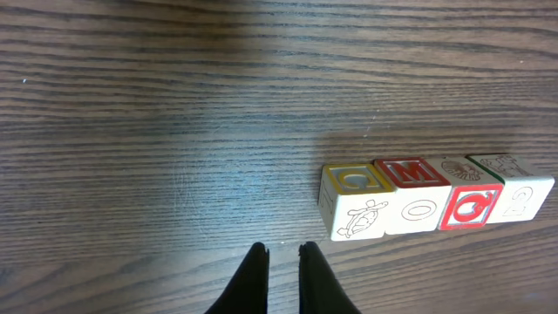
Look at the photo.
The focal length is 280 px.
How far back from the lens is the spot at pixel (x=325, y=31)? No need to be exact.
127 millimetres
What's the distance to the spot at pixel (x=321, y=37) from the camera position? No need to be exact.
128 millimetres
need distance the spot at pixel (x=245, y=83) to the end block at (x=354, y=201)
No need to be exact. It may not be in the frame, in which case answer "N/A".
77 millimetres
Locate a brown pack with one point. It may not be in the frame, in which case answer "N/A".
N/A
